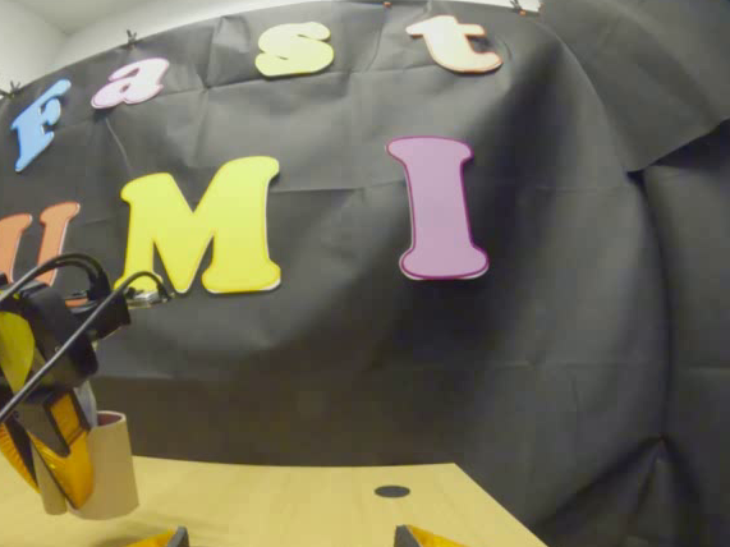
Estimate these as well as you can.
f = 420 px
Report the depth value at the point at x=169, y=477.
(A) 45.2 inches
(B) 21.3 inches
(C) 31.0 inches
B
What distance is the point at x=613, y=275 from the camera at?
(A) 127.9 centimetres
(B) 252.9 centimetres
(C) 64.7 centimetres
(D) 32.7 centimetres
C
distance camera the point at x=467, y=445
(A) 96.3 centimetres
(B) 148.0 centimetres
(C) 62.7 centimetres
C
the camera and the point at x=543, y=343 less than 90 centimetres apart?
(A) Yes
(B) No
A
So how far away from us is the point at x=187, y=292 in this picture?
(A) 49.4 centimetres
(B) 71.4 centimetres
B
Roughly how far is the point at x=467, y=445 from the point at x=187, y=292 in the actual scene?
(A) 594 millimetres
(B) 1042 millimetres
A
